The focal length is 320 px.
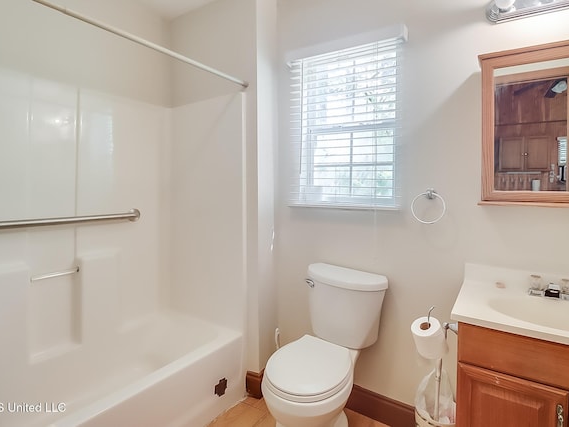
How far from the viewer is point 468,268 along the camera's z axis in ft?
4.70

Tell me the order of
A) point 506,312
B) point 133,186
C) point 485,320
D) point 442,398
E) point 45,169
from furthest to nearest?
point 133,186, point 45,169, point 442,398, point 506,312, point 485,320

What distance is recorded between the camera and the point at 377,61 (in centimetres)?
165

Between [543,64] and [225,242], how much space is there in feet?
5.81

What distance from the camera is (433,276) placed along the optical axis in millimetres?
1547

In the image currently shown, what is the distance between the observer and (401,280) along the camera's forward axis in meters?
1.64

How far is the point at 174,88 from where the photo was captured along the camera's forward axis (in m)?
2.31

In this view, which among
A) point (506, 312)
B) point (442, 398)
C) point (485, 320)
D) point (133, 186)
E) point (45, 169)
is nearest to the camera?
point (485, 320)

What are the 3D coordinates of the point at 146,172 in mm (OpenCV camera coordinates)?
(-928, -277, 2210)

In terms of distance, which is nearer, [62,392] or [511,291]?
[511,291]

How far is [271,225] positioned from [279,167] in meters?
0.37

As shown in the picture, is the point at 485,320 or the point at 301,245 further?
the point at 301,245

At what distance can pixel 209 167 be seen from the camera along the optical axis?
208 cm

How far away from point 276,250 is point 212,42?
1394mm

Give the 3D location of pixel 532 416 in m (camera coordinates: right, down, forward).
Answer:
(0.78, 0.64, 0.97)

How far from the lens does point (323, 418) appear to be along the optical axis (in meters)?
1.32

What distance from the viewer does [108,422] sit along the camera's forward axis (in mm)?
1303

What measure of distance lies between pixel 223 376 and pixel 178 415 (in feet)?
1.00

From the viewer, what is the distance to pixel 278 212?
80.8 inches

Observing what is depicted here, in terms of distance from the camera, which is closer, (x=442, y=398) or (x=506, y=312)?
(x=506, y=312)

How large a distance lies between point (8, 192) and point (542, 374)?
90.2 inches

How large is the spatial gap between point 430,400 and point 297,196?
125cm

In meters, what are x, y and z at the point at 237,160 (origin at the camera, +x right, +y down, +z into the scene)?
(-0.28, -0.32, 1.94)
